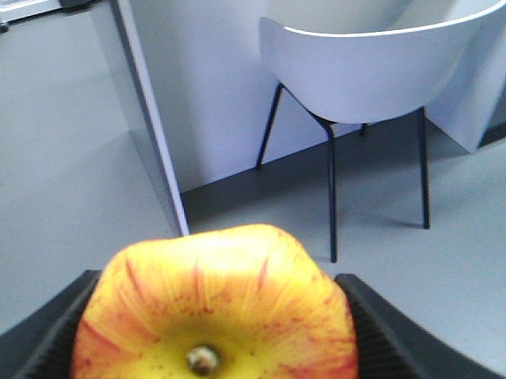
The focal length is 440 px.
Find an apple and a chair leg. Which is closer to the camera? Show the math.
Apple: at (219, 325), depth ≈ 9.3 cm
Chair leg: at (261, 155), depth ≈ 166.0 cm
Depths: 9.3 < 166.0
Answer: apple
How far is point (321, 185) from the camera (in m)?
1.628
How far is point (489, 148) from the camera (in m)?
1.677
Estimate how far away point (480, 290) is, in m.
1.305
